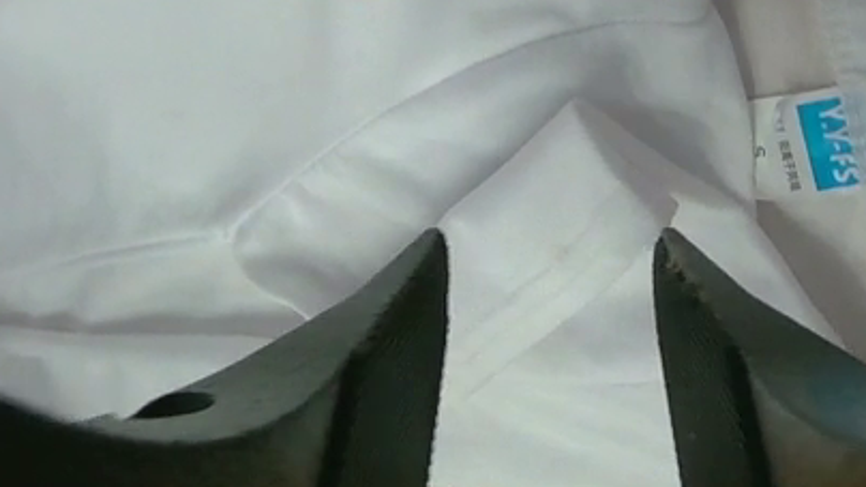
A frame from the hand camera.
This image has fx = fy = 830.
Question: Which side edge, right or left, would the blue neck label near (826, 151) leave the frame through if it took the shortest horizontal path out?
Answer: Right.

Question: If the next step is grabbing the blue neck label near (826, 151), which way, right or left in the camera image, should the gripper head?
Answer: Right.

